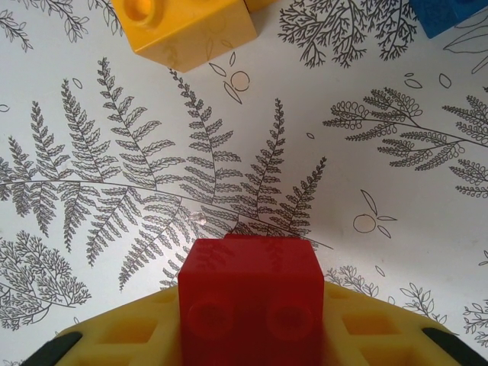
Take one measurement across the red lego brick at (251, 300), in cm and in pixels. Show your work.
True size ≈ 3.3 cm
Opposite edges: (179, 300), (322, 300)
Apparent size = 322 - 179 = 143 px
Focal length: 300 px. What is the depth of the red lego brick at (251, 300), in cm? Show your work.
Depth = focal length * true size / apparent size = 300 * 3.3 / 143 = 6.9 cm
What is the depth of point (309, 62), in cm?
10.8
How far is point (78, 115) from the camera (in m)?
0.125
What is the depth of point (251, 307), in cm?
7.0
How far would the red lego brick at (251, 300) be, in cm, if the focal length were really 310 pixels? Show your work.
Depth = focal length * true size / apparent size = 310 * 3.3 / 143 = 7.2 cm
